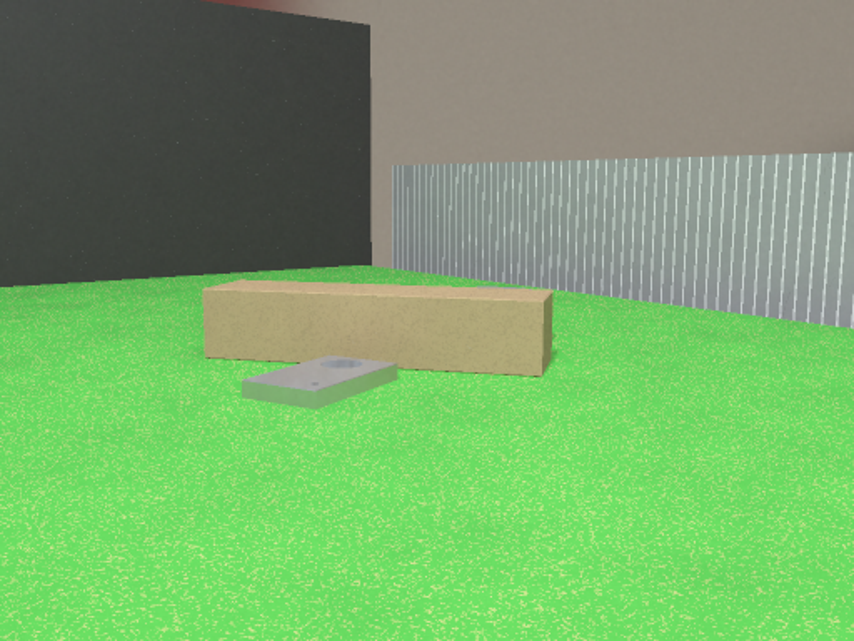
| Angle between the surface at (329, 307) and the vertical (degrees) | 0 |
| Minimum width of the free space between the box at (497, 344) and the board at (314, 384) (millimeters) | 14 |
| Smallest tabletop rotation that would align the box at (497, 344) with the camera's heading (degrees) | 76 |
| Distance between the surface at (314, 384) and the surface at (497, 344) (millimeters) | 122 |
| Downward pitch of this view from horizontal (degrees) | 9 |
